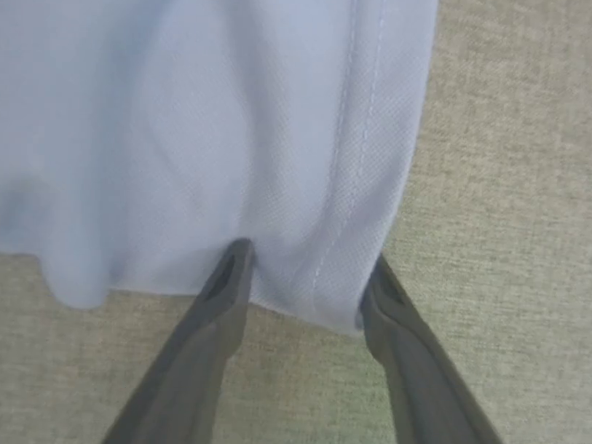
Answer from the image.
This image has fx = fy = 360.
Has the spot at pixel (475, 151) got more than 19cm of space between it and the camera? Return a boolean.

False

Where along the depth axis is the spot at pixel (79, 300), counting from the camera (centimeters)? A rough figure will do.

9cm or so.

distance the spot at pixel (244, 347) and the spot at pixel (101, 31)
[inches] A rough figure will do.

About 3in apart.

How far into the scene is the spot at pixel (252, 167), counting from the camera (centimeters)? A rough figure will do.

The depth is 9cm.

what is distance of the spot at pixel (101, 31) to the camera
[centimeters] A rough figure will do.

Close to 8cm.

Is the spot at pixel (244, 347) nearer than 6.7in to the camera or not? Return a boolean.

True

